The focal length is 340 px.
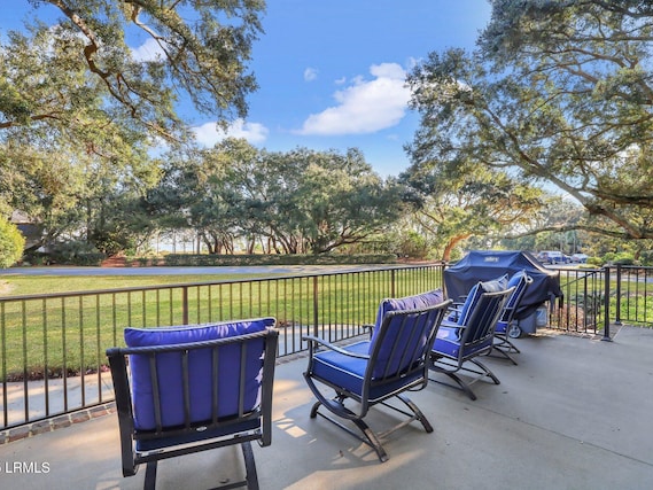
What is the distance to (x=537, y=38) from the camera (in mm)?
7645

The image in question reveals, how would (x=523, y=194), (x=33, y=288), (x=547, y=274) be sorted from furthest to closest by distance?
1. (x=523, y=194)
2. (x=33, y=288)
3. (x=547, y=274)

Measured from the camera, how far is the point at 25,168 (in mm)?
8166

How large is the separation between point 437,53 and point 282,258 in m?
14.2

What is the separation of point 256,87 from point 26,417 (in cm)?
634

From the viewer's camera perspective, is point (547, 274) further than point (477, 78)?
No

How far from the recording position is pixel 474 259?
508 centimetres

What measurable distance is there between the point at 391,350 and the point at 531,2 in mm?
8584

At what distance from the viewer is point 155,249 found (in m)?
22.8

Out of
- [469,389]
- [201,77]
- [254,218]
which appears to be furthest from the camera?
[254,218]

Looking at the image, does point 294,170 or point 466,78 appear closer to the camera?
point 466,78

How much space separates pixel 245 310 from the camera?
784 cm

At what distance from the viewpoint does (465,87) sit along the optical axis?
370 inches

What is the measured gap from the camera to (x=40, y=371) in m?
3.92

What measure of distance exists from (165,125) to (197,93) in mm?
1214

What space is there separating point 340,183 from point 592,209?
38.4 feet

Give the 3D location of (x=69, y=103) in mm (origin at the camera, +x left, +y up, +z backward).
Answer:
(4833, 2654, -6323)

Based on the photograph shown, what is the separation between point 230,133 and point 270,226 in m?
14.0

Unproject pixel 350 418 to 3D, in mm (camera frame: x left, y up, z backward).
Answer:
(-158, -1139, -2215)

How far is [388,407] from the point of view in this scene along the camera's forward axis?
2.72 m

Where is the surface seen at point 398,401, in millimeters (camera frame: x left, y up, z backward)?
(-608, -1314, -2837)

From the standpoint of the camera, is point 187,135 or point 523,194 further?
point 523,194

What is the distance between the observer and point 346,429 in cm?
238
